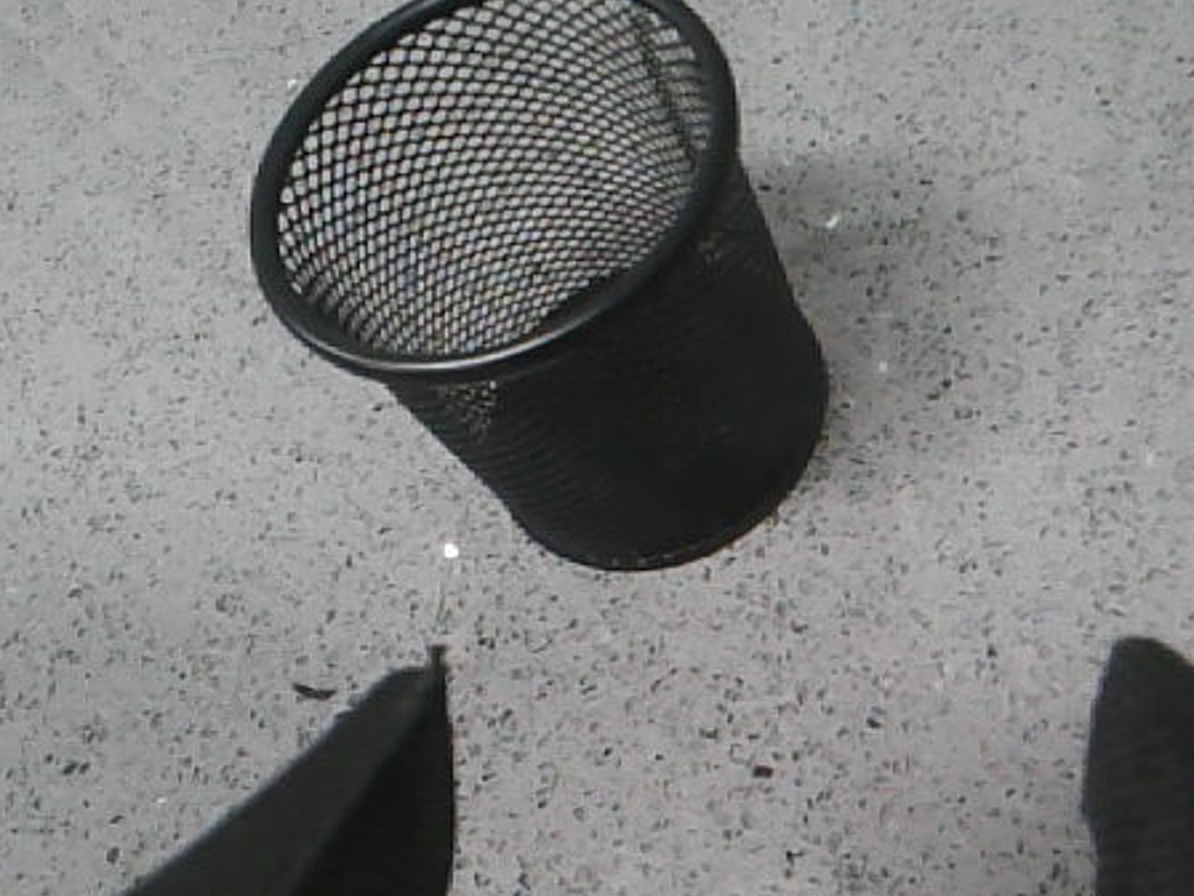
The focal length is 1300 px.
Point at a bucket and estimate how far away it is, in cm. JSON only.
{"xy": [553, 278], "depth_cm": 31.2}
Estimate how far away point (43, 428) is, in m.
0.343
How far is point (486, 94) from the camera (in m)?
0.263
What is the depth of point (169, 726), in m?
0.291
